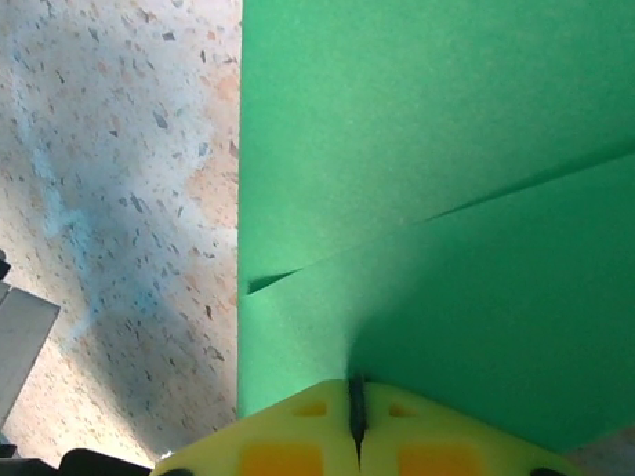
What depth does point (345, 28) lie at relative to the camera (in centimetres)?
6.6

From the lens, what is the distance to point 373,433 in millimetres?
72

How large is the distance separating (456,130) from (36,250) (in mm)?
167

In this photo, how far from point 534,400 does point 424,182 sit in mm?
31

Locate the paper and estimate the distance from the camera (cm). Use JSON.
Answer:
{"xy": [492, 148], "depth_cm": 5.9}

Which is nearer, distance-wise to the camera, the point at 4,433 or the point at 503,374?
the point at 503,374

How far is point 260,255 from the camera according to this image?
9.7 centimetres

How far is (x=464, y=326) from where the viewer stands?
0.072m

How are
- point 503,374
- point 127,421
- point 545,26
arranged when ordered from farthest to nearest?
point 127,421
point 503,374
point 545,26

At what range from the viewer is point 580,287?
0.192 ft

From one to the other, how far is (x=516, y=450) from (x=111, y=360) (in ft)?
0.472

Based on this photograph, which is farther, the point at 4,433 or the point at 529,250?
the point at 4,433

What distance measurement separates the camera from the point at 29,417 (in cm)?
30.4

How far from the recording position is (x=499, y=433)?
2.79 inches

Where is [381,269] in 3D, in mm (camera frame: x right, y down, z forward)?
(9, 5, 78)

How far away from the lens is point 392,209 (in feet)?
0.237

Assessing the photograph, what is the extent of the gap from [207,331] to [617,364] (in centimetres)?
8.9

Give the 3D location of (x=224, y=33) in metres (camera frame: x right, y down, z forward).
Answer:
(-0.014, -0.032, 0.083)
